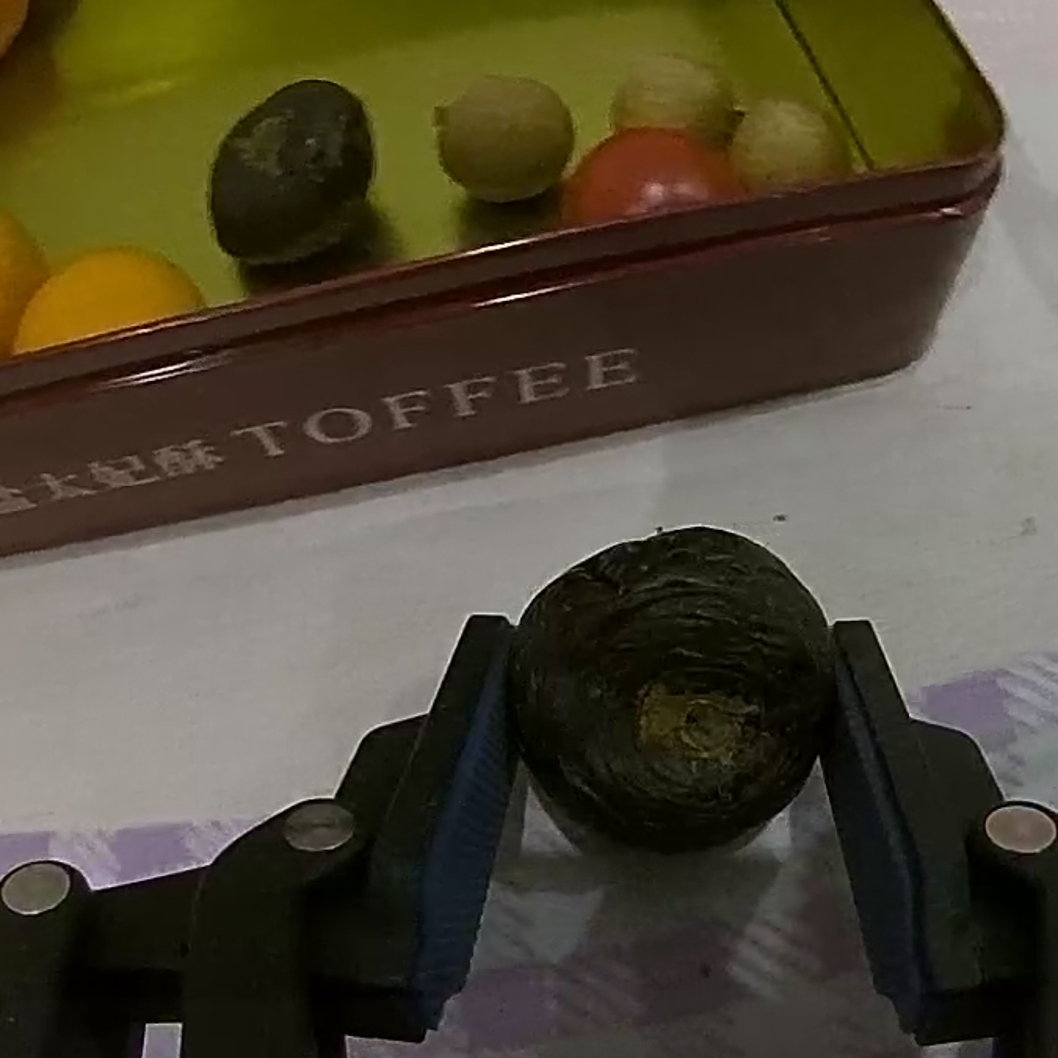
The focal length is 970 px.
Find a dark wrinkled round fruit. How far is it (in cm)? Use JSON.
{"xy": [673, 679], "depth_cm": 10.5}
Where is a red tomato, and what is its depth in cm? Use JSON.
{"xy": [651, 174], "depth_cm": 15.7}
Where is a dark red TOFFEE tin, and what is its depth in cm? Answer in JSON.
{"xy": [380, 430], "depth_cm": 14.2}
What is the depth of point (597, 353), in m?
0.14
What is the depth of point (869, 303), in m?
0.15
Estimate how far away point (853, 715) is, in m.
0.10
